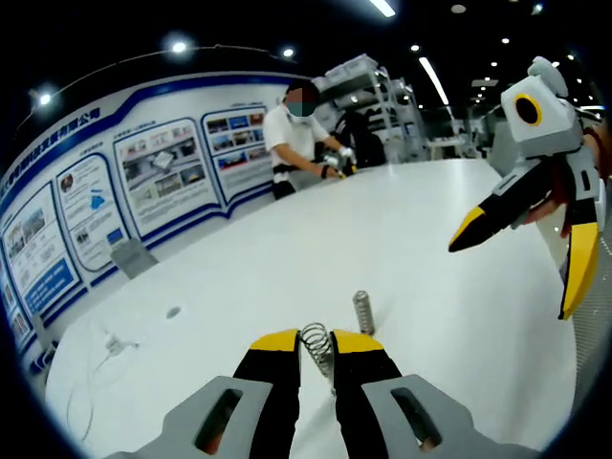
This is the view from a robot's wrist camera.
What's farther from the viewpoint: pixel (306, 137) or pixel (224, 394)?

pixel (306, 137)

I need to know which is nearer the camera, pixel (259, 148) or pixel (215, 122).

pixel (215, 122)

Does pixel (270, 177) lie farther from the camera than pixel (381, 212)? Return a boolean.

true

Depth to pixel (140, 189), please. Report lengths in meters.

1.37 m

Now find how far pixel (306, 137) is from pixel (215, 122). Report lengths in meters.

1.26 m

